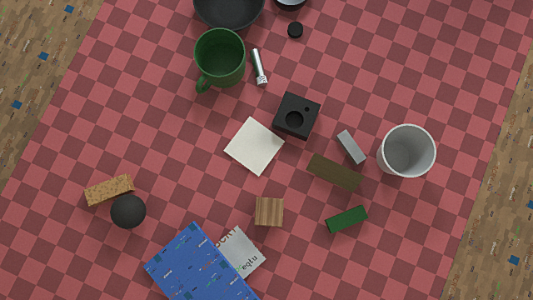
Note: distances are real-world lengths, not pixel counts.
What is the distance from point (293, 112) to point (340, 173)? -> 13.1 centimeters
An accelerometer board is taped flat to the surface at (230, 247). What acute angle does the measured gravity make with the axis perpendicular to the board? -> 0°
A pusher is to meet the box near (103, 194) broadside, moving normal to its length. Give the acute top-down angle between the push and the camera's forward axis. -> 22°
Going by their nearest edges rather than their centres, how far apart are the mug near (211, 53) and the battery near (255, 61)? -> 1.1 centimeters
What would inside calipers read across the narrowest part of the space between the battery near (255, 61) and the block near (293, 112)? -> 3.7 centimeters
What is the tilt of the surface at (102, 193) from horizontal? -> 0°
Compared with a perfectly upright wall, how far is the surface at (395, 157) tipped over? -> 90°
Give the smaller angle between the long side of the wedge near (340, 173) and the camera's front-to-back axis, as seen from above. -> 62°
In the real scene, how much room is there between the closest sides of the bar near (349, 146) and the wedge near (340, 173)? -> 1.8 centimeters
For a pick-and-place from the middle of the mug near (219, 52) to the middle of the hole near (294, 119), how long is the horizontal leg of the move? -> 16.2 centimeters
